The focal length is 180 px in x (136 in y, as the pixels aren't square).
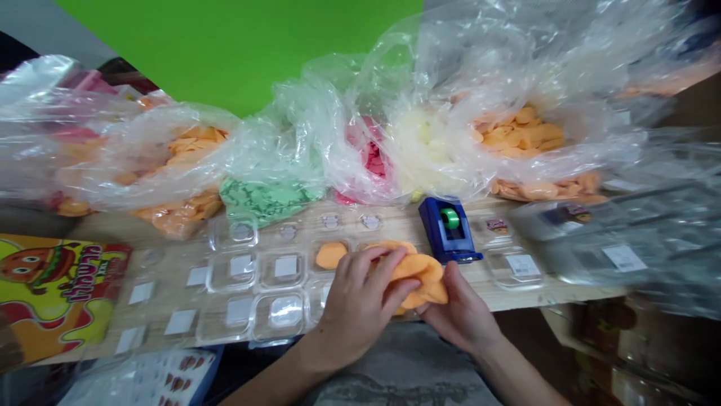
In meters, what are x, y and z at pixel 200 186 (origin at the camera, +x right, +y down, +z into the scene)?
(-0.330, -0.041, 0.356)

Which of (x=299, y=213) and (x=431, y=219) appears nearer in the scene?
(x=431, y=219)

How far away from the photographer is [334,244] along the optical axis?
0.34 metres

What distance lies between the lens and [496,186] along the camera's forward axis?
36.7 centimetres

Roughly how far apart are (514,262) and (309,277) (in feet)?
1.11

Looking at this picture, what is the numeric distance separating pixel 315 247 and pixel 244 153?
0.28 metres

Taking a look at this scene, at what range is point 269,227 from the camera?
37.2 centimetres

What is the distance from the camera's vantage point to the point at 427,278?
18.1 cm

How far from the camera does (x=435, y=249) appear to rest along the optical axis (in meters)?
0.32

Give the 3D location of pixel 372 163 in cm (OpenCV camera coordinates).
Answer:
(1.9, -12.2, 42.5)

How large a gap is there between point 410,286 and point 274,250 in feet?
0.88

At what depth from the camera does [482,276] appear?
30.5cm

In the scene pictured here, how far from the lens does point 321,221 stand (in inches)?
14.89

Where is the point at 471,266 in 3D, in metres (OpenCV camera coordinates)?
(0.192, 0.155, 0.316)

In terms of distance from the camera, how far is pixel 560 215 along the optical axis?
0.28 metres

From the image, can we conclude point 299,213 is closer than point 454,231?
No

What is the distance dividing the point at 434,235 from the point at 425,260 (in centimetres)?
14.4

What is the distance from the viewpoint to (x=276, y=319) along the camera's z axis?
0.30 metres

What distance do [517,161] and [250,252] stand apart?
52.1cm

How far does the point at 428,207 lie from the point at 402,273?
174 mm
